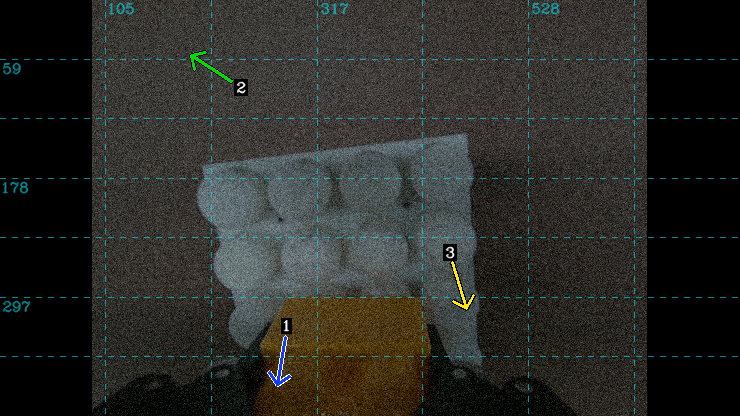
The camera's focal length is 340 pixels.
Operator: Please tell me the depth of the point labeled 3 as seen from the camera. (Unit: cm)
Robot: 16.4 cm
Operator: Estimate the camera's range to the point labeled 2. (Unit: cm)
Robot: 15.5 cm
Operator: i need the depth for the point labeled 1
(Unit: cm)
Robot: 11.0 cm
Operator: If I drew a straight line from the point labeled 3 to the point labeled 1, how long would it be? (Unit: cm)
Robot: 9.4 cm
